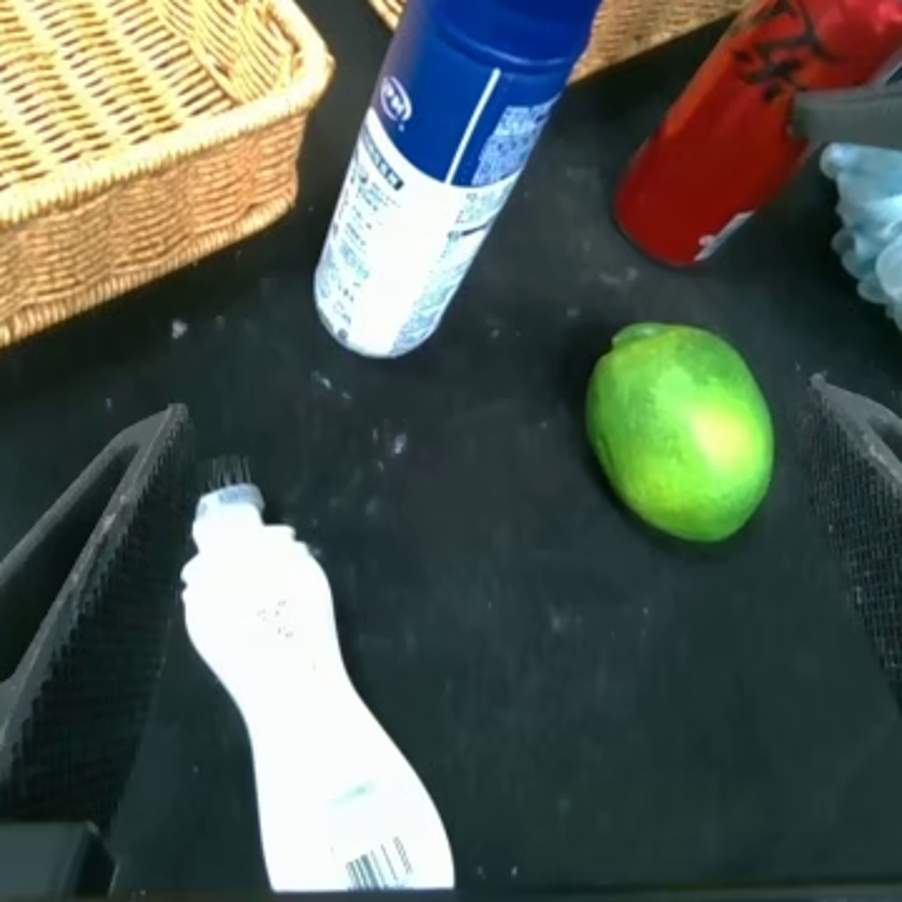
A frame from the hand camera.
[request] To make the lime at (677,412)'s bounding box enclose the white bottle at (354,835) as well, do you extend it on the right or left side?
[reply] left
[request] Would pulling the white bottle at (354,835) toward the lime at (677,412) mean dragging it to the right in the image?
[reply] yes
